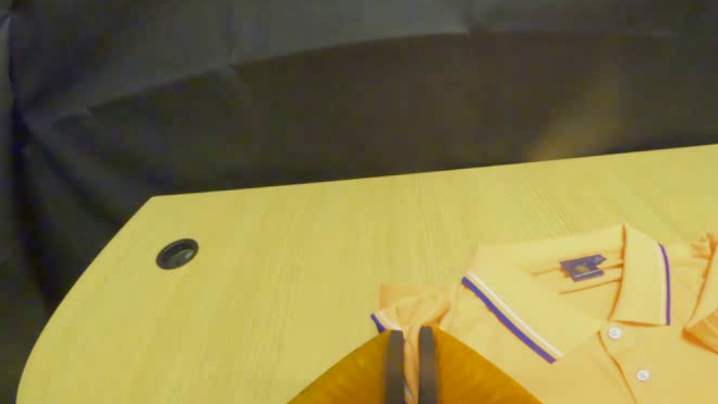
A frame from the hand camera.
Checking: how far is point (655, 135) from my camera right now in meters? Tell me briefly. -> Roughly 0.372 meters from the viewpoint.
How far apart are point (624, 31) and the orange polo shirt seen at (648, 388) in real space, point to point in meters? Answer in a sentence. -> They're about 0.440 meters apart.
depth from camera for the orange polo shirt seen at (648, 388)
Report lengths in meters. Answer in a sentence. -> The camera is 0.125 meters from the orange polo shirt seen at (648, 388).
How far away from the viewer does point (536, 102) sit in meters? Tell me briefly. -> Close to 0.370 meters.
